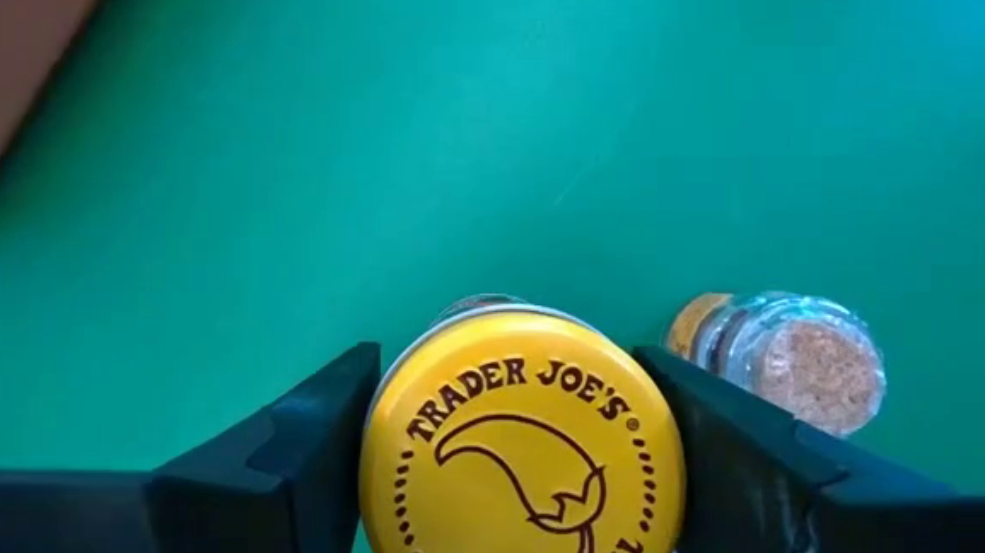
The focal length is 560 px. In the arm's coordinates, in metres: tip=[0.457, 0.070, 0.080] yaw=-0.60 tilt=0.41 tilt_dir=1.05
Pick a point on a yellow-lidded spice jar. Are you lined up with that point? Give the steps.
Yellow-lidded spice jar: at (516, 475)
Where the gripper would land: (494, 373)
Gap right in the picture ~ 0.002 m
Gap up in the picture ~ -0.012 m
Picture right, in the arm's axes = (cos(yaw), sin(yaw)) = (cos(-0.60), sin(-0.60)) = (0.825, -0.565)
Picture up, in the arm's axes = (-sin(yaw), cos(yaw)) = (0.565, 0.825)
Move = gap right * picture right + gap up * picture up = 0.002 * (0.825, -0.565) + (-0.012) * (0.565, 0.825) = (-0.005, -0.011) m
New position = tip + move = (0.457, 0.070) + (-0.005, -0.011) = (0.452, 0.059) m
Length of the move = sqrt((-0.005)**2 + (-0.011)**2) = 0.012 m
Lined up (within 0.02 m)? 0.012 < 0.02, so yes
